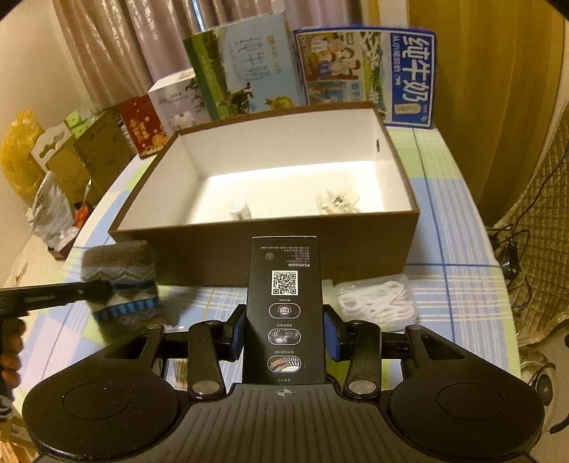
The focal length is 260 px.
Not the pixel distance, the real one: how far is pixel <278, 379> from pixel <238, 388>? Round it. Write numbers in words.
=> two inches
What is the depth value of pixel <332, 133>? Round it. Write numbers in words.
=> sixteen inches
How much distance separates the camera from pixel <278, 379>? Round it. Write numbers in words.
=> four inches
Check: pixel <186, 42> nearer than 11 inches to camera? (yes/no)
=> no
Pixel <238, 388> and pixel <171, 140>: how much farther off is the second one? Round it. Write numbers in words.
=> fourteen inches
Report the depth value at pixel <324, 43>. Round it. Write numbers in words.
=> sixteen inches
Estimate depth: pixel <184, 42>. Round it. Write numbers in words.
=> fifteen inches
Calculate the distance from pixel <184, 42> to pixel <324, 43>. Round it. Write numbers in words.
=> eleven inches
